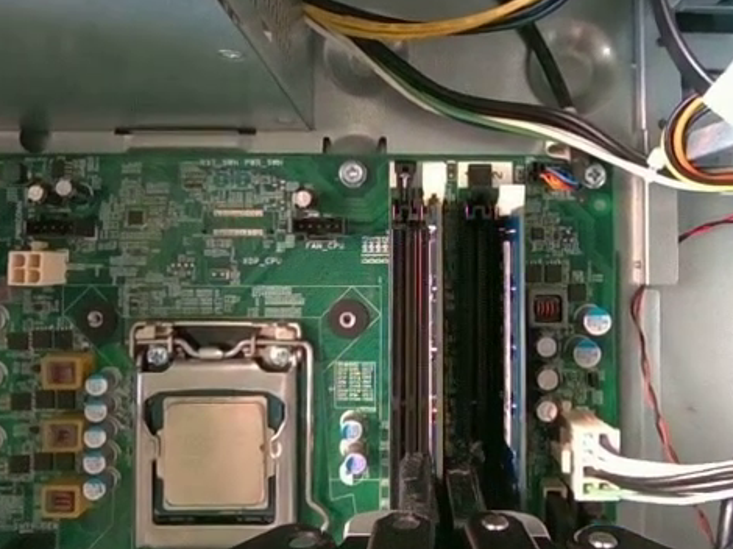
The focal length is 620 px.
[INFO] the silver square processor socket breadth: 1.2 inches.
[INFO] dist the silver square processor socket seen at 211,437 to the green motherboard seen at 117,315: 1.8 inches.
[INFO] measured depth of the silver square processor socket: 7.0 inches.
